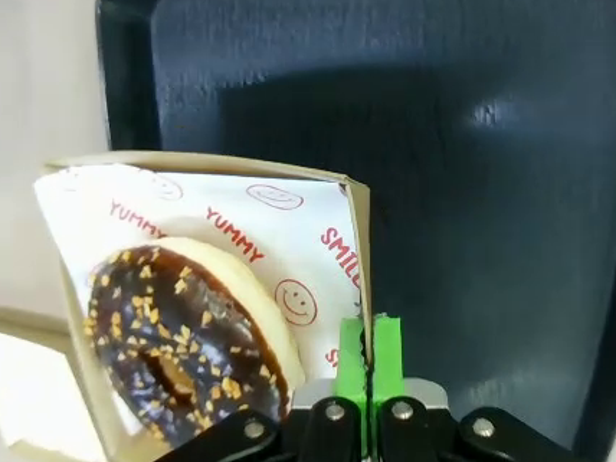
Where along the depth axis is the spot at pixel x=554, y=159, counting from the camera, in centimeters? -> 24 centimeters
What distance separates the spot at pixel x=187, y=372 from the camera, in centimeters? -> 16 centimeters
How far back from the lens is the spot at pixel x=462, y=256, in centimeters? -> 27 centimeters
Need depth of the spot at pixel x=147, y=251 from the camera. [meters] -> 0.16 meters
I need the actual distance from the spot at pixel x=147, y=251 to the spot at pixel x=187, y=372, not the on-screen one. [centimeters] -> 4 centimeters
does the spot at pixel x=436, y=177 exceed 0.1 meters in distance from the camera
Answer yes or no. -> yes
